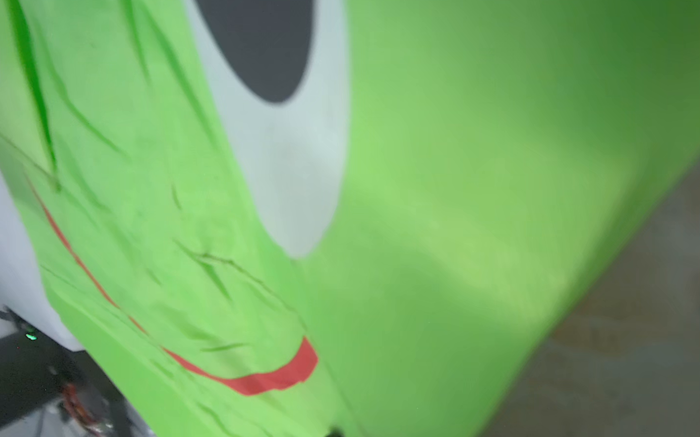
Question: What's the distance to pixel x=203, y=432 from the camera position? Use cm. Format: JSON
Answer: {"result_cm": 13.9}

Question: What's the distance to pixel x=678, y=290 from the camera position? Use cm. Format: JSON
Answer: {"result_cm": 4.4}

Question: What's the distance to pixel x=29, y=122 from the camera position? Use cm. Format: JSON
Answer: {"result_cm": 12.1}

Question: What's the distance to pixel x=28, y=120 from the camera position? Use cm. Format: JSON
Answer: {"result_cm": 12.0}

Question: What's the distance to pixel x=31, y=118 from the camera position? Use cm. Format: JSON
Answer: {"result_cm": 11.8}

Question: What's the distance to pixel x=264, y=265 from the camera position? Use cm. Format: JSON
Answer: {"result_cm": 8.2}

Question: How much is the distance from pixel x=137, y=123 to pixel x=678, y=290? Use cm. Format: JSON
Answer: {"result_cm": 11.2}

